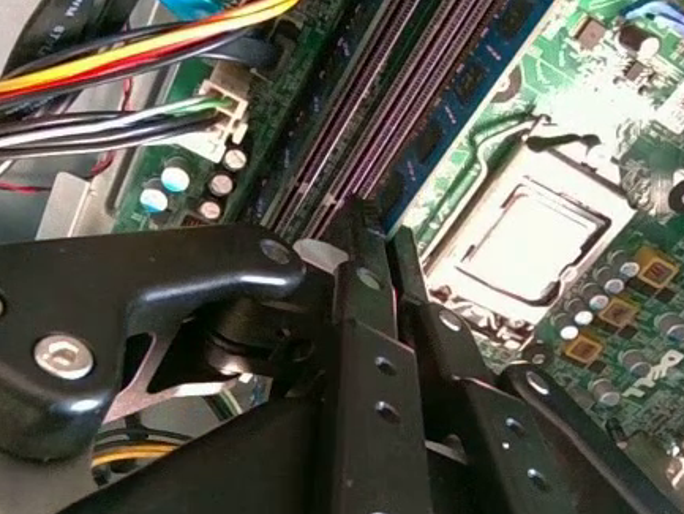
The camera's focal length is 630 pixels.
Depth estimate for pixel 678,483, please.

approx. 255 mm

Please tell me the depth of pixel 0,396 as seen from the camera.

approx. 66 mm

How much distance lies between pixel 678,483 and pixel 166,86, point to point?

approx. 247 mm

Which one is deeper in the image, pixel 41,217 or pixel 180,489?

pixel 41,217

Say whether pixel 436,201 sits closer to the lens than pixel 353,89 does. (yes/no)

no

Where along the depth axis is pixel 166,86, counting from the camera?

approx. 164 mm

